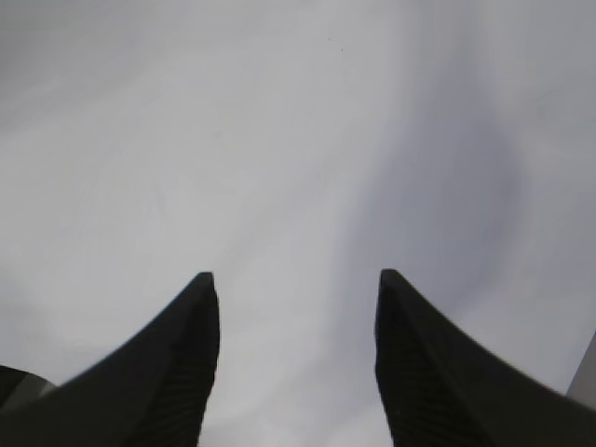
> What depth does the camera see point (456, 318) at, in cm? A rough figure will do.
41 cm
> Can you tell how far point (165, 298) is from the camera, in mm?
333 mm
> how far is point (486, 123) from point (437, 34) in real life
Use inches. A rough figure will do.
3 in
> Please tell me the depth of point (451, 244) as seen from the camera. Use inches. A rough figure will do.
16 in
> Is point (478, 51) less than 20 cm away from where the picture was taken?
No
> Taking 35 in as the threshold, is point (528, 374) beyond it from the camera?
No
